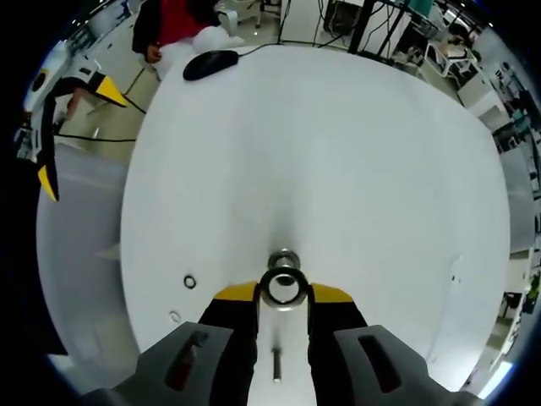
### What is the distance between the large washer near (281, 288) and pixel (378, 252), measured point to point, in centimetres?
Just about 13.0 centimetres.

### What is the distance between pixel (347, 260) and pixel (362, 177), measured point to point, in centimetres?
Just about 10.8 centimetres.

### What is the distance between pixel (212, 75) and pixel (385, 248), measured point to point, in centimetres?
Just about 39.3 centimetres.

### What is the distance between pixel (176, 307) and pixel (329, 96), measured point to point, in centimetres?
Just about 38.3 centimetres.

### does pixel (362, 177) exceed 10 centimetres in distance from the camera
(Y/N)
Y.

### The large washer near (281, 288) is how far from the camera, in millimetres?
That's 191 millimetres.

